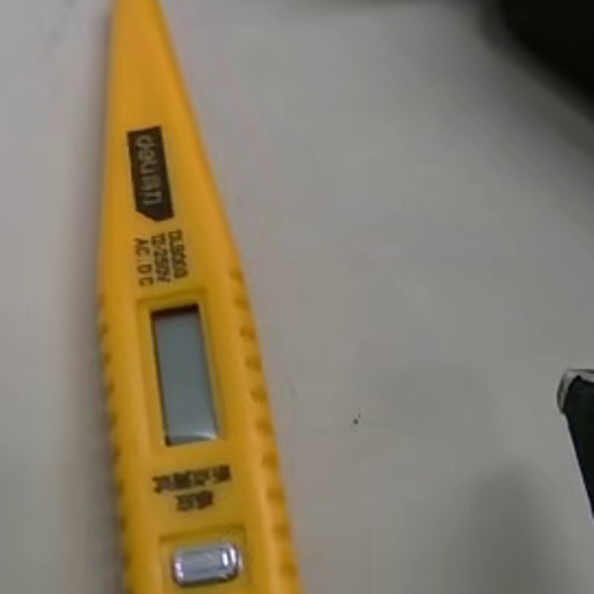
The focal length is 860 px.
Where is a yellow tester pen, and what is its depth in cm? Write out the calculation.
Pixel: (186, 405)
Edges: (105, 381), (258, 356)
Size in the image = √((258 - 105)² + (381 - 356)²) = 155 px
True size ≈ 1.8 cm
Distance from the camera = focal length · true size / size in the image = 860 · 1.8 / 155 = 10.0 cm
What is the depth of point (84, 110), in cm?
12.3
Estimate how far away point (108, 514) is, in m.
0.100
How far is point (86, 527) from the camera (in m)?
0.099
